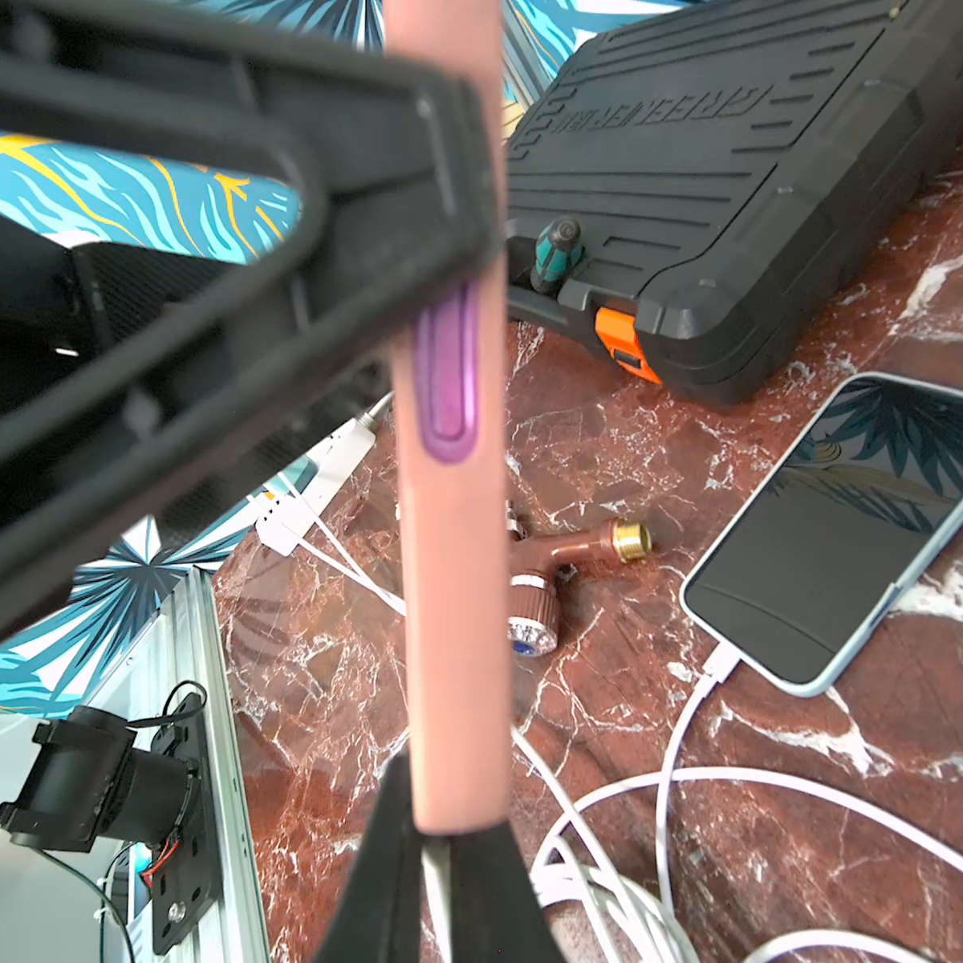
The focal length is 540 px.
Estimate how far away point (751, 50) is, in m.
0.36
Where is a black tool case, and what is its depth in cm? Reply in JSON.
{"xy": [738, 132], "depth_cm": 33.1}
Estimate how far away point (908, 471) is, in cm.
24.9
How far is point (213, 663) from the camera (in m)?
0.59
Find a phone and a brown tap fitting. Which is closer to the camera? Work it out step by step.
Phone: at (845, 523), depth ≈ 25.6 cm
Brown tap fitting: at (620, 539), depth ≈ 31.3 cm
Compare the depths: 25.6 < 31.3
Closer: phone
